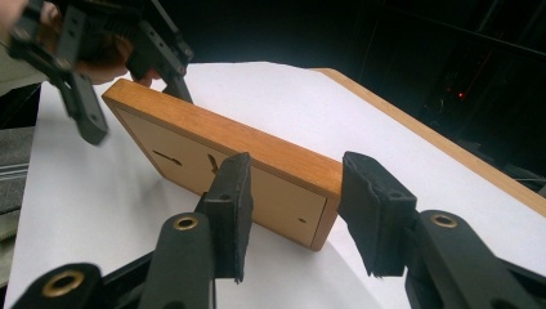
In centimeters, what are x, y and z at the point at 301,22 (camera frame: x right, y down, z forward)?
(12.8, -57.2, 121.1)

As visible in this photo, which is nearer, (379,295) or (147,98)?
(147,98)

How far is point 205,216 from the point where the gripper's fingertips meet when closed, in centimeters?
5.2

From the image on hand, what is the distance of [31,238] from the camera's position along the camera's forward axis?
208 millimetres

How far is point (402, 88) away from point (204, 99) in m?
1.378

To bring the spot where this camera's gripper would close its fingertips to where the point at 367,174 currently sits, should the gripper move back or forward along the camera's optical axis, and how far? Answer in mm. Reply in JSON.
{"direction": "back", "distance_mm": 33}

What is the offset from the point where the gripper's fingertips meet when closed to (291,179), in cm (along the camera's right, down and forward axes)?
(0.2, 0.7, 4.3)

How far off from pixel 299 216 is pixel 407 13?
1.366 meters

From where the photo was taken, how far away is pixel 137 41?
0.216 meters

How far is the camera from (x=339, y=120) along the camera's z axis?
0.449 meters

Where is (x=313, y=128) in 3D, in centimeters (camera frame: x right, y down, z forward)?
(6.1, -3.9, 41.5)

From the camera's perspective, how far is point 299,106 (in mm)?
465

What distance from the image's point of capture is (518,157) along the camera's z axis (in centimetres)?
166.8

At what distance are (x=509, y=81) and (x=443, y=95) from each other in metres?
0.333

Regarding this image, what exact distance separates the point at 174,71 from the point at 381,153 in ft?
0.964

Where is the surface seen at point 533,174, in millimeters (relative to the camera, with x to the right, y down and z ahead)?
(1512, 117, 1610)

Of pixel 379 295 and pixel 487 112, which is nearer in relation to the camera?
pixel 379 295

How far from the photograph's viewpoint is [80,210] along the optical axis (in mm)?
235

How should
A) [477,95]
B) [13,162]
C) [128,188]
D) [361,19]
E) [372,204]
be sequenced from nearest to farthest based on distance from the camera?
1. [372,204]
2. [128,188]
3. [13,162]
4. [361,19]
5. [477,95]

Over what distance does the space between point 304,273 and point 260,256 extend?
0.124ft

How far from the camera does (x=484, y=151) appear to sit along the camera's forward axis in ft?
5.841

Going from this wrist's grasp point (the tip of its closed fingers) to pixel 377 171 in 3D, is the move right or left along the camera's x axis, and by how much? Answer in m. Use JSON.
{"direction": "right", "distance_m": 0.022}

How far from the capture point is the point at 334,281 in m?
0.223

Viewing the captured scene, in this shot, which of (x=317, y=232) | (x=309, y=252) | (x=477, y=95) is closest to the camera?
(x=317, y=232)

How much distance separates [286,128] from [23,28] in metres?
0.295

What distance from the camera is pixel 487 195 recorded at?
1.148 ft
